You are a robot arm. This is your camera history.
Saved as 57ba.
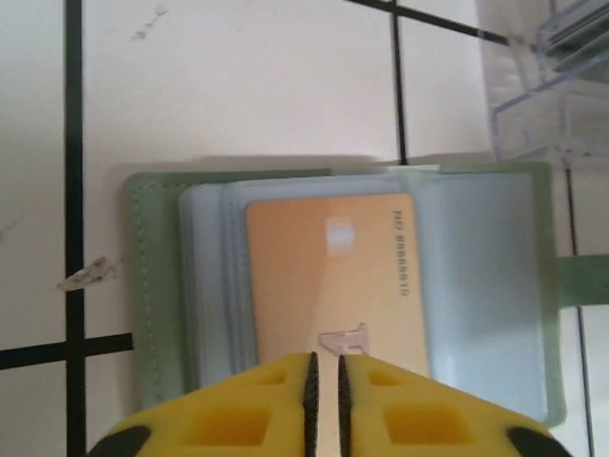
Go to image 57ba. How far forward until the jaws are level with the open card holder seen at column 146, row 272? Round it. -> 1 inch.
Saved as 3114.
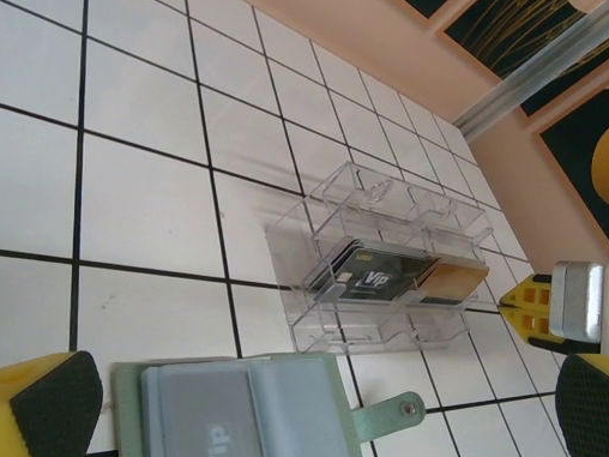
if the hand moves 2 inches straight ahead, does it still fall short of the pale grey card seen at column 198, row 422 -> Yes.
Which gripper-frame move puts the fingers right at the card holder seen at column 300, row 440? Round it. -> 1 inch to the left, 7 inches down, 5 inches forward.
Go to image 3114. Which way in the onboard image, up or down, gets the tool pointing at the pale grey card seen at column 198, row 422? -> Down.
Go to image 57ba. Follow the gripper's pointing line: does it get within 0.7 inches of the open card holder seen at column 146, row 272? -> No.
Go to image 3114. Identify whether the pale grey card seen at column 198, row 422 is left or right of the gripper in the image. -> Left.
